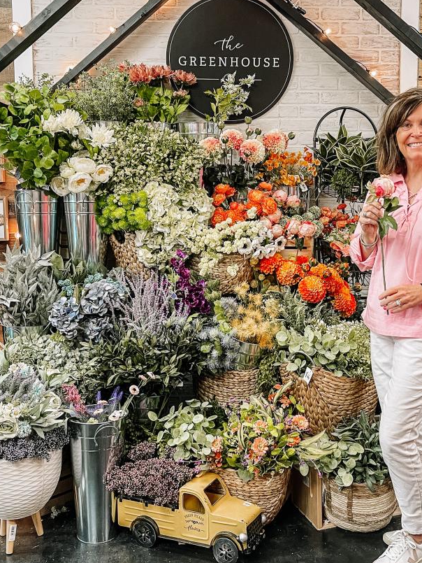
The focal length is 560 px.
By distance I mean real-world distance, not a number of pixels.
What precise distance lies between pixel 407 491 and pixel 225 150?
76.9 inches

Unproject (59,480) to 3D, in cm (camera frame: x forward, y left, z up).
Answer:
(284, 73, -96)

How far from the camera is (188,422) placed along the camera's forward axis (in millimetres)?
2742

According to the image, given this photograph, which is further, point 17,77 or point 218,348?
point 17,77

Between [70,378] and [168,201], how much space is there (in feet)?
3.26

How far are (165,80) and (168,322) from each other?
5.60 feet

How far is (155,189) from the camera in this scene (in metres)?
2.93

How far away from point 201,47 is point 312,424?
8.02 feet

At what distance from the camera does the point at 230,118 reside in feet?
12.0

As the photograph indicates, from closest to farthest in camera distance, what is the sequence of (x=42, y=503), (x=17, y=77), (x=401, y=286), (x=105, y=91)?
(x=401, y=286), (x=42, y=503), (x=105, y=91), (x=17, y=77)

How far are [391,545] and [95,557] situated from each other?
125 centimetres

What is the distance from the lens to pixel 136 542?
2.65m

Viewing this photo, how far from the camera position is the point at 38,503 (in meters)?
2.55

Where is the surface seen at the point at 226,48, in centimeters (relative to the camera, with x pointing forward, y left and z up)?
(361, -10, 154)

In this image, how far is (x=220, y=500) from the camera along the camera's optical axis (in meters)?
2.60

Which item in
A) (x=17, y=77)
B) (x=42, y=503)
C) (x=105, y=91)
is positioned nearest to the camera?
(x=42, y=503)

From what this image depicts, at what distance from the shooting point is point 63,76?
3571 mm

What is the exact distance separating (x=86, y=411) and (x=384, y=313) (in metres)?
1.39

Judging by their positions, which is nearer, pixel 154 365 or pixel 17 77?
pixel 154 365

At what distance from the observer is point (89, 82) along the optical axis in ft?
10.7

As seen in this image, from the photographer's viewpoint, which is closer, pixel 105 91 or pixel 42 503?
pixel 42 503

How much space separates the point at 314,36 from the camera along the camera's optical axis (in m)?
3.49

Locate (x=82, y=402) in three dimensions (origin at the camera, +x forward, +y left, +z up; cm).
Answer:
(265, 59, -55)
